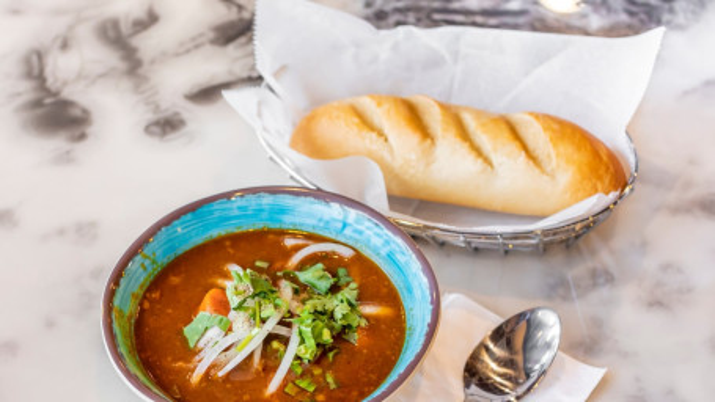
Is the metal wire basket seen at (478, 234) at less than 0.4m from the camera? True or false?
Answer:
False
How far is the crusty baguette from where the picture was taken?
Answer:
0.873m or so.
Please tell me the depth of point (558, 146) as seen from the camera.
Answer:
I'd say 0.871m.
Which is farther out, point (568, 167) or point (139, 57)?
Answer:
My answer is point (139, 57).
